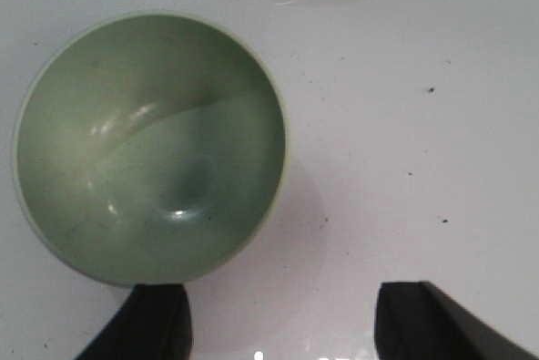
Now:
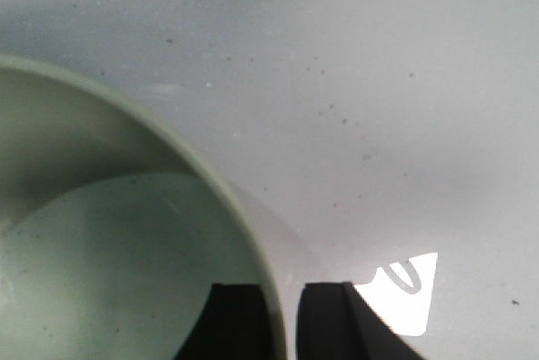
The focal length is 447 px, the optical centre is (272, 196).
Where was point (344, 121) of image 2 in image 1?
[308, 86]
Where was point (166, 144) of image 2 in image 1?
[212, 96]
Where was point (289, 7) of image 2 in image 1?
[277, 33]
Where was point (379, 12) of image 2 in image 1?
[321, 34]
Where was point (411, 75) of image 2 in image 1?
[340, 63]
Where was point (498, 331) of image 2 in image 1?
[403, 198]
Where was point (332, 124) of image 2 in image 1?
[302, 87]
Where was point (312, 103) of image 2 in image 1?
[290, 77]
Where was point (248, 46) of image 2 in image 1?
[256, 50]
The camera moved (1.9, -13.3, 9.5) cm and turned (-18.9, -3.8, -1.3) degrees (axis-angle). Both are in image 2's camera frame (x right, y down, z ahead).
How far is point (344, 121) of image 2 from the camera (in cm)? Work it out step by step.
In image 1: (308, 86)
Lens distortion: small
Without the rotation = (308, 86) rotated by (18.9, 3.8, 1.3) degrees = (351, -92)
Shift in y = -92 - 121 = -213 px
Pixels from centre = -92 - 196 = -288 px
Depth = (focal length · move down - pixels from centre · move ahead) / shift = (447 · (-13.3) - (-288) · 9.5) / (-213) = (-5945.1 - (-2736)) / (-213) = -3209.1 / (-213) = 15.1 cm
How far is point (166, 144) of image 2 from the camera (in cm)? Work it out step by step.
In image 1: (212, 96)
Lens distortion: small
Without the rotation = (212, 96) rotated by (18.9, 3.8, 1.3) degrees = (240, -78)
Shift in y = -78 - 144 = -222 px
Pixels from centre = -78 - 196 = -274 px
Depth = (focal length · move down - pixels from centre · move ahead) / shift = (447 · (-13.3) - (-274) · 9.5) / (-222) = (-5945.1 - (-2603)) / (-222) = -3342.1 / (-222) = 15.1 cm
